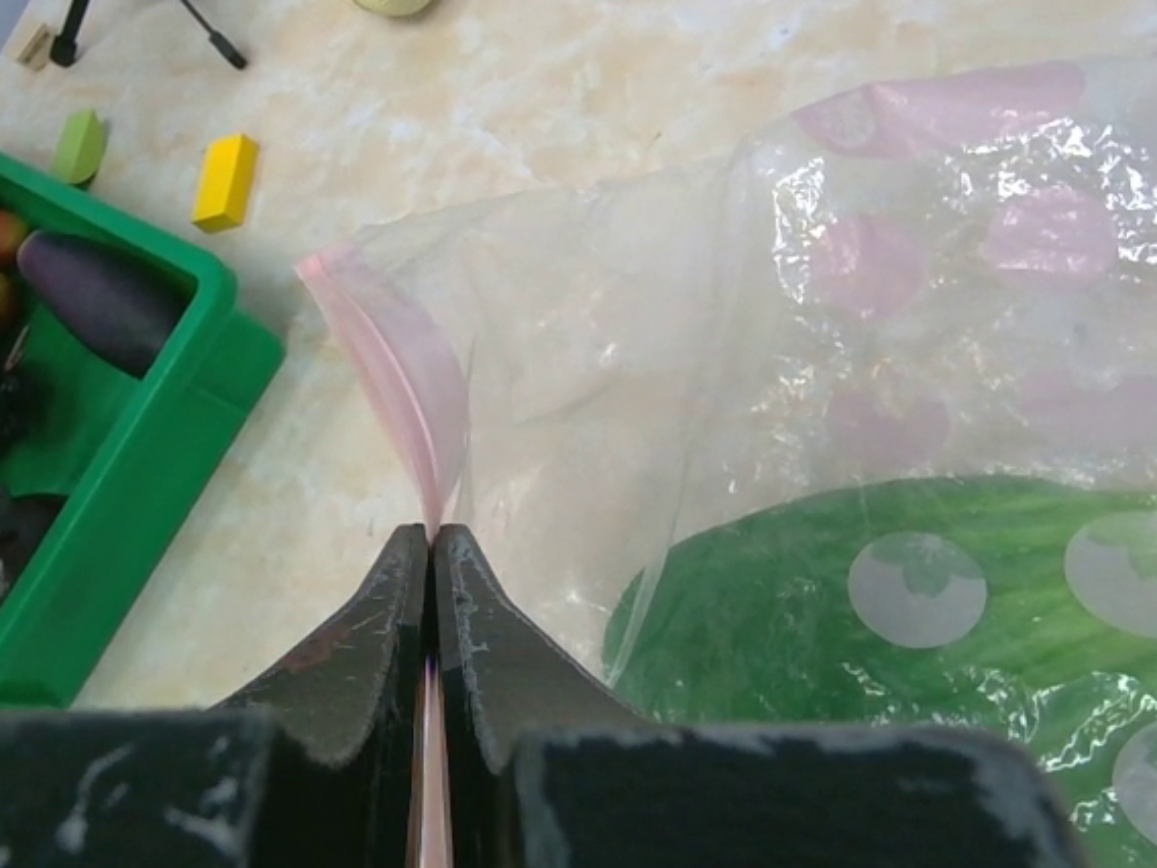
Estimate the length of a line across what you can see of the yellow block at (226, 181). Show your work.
True size ≈ 5.3 cm
Endpoints: (215, 231), (237, 135)
Apparent size = √((237 − 215)² + (231 − 135)²) = 98 px
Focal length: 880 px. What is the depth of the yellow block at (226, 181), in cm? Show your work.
Distance = focal length × true size ÷ apparent size = 880 × 5.3 ÷ 98 = 47.6 cm
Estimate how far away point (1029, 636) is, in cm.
22.0
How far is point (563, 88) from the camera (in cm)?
37.7
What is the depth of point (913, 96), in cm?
27.1
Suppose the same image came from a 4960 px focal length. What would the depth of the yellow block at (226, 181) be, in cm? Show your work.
Distance = focal length × true size ÷ apparent size = 4960 × 5.3 ÷ 98 = 268.2 cm
